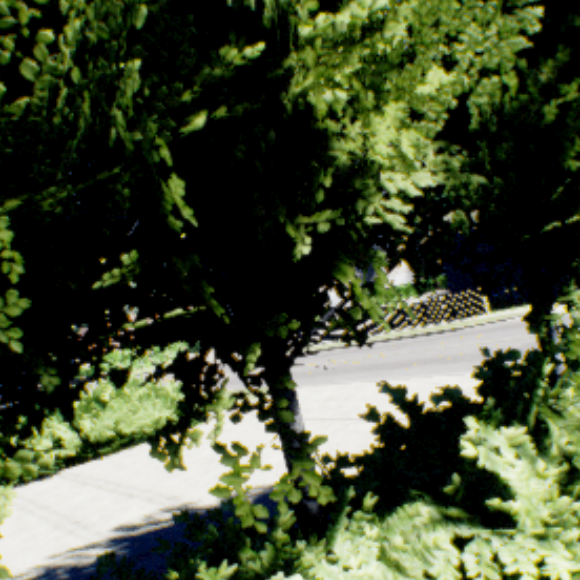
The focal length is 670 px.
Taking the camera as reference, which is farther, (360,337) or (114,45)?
(360,337)

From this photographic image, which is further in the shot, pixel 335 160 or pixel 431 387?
pixel 431 387

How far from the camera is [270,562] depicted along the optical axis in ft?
11.7

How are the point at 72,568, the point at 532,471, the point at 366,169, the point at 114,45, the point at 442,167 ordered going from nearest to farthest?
the point at 114,45 → the point at 366,169 → the point at 442,167 → the point at 532,471 → the point at 72,568

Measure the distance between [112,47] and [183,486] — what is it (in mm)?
9208

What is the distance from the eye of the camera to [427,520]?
393cm

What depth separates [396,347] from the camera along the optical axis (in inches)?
999

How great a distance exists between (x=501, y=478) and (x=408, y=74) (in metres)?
2.50

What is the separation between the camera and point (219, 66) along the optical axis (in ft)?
10.3

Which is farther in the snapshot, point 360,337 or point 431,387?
point 431,387

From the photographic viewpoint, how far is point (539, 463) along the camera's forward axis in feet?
13.5

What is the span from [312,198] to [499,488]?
7.87ft

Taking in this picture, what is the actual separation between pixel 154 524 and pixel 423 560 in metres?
5.64

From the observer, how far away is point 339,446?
10454 mm

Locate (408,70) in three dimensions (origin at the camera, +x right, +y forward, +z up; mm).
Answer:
(561, 3234, 1031)

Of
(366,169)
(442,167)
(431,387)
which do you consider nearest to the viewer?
(366,169)

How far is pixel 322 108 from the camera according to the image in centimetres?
298

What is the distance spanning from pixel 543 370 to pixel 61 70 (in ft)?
11.7

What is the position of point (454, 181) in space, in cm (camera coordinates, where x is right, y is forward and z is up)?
(84, 346, 54)

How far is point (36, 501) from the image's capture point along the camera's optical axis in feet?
39.5

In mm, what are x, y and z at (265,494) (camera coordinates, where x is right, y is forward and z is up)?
(-314, 8609, -2672)

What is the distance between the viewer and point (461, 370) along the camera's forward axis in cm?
1518

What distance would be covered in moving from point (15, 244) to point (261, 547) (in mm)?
2133
